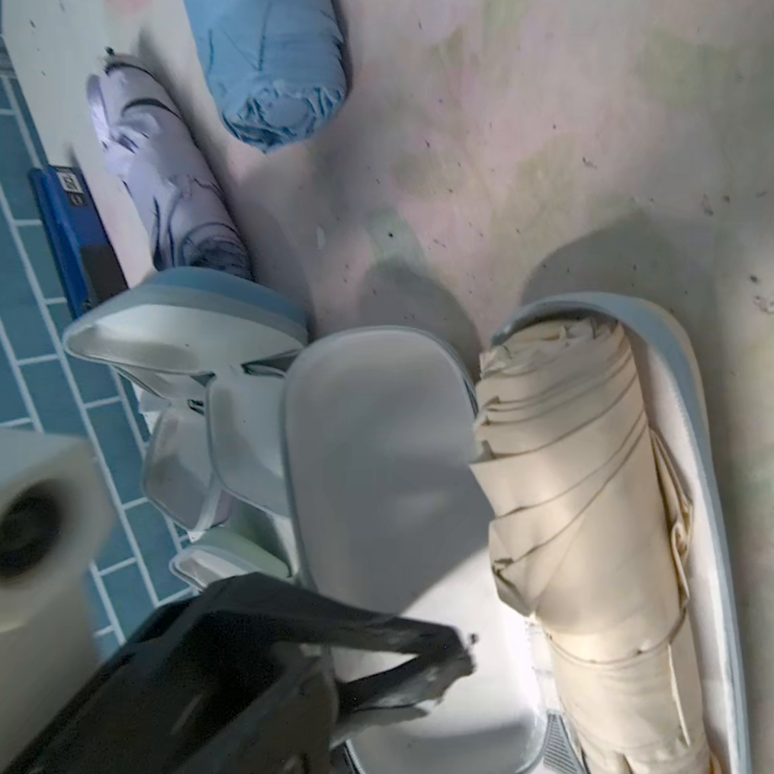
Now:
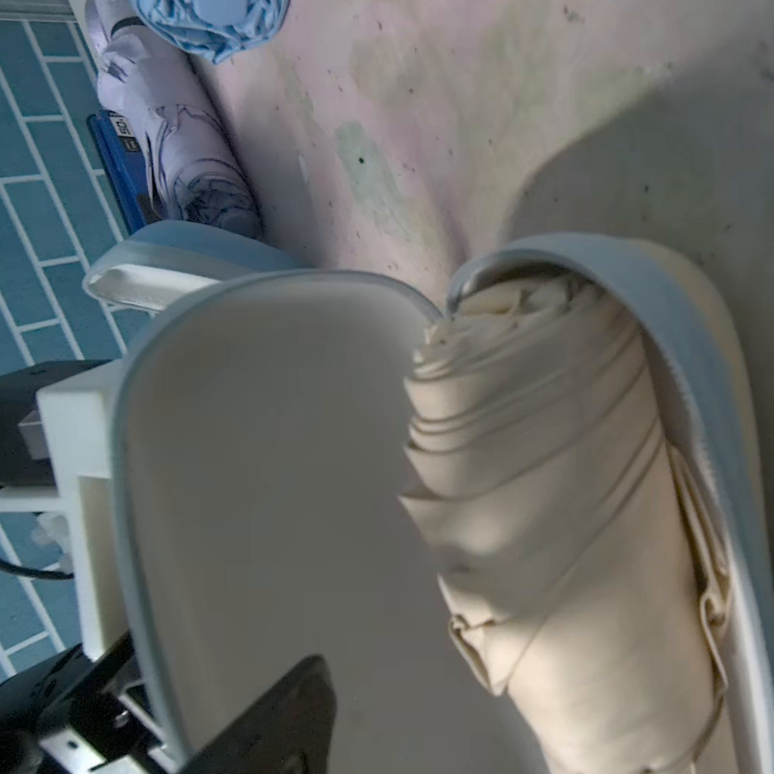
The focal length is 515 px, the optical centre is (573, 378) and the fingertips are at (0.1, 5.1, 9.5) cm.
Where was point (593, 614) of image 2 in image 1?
[614, 527]
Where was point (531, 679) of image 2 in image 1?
[563, 584]
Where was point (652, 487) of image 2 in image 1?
[641, 452]
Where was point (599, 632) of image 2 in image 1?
[612, 542]
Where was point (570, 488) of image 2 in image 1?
[600, 442]
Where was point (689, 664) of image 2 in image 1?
[665, 576]
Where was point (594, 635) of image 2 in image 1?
[609, 544]
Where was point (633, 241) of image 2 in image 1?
[634, 298]
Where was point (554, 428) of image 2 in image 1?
[589, 406]
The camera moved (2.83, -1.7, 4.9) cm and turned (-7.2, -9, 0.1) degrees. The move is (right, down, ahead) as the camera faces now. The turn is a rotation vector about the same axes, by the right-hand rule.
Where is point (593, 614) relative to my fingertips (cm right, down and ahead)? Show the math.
In image 1: (614, 527)
Lens distortion: small
Corrected for the turn = (614, 527) rotated by (7.2, 9, -0.1) degrees = (695, 462)
Parallax in y = 462 - 614 = -152 px
Pixels from centre = 462 - 378 = 84 px
Depth = (focal length × move down - pixels from centre × move ahead) / parallax = (515 × (-1.7) - 84 × 4.9) / (-152) = (-875.5 - 411.6) / (-152) = -1287.1 / (-152) = 8.5 cm
Right of the camera ≈ 0.3 cm
Down from the camera ≈ 3.6 cm
From the fingertips = (right, down, depth) - fingertips = (0.3, 3.6, 8.5) - (0.1, 5.1, 9.5) = (0.2, -1.5, -1.0) cm
Between the fingers? maybe
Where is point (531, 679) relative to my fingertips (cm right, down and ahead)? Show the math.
In image 1: (563, 584)
Lens distortion: small
Corrected for the turn = (563, 584) rotated by (7.2, 9, -0.1) degrees = (643, 514)
Parallax in y = 514 - 679 = -165 px
Pixels from centre = 514 - 378 = 136 px
Depth = (focal length × move down - pixels from centre × move ahead) / parallax = (515 × (-1.7) - 136 × 4.9) / (-165) = (-875.5 - 666.4) / (-165) = -1541.9 / (-165) = 9.3 cm
Right of the camera ≈ -0.8 cm
Down from the camera ≈ 5.1 cm
From the fingertips = (right, down, depth) - fingertips = (-0.8, 5.1, 9.3) - (0.1, 5.1, 9.5) = (-0.9, 0.0, -0.2) cm
Between the fingers? yes
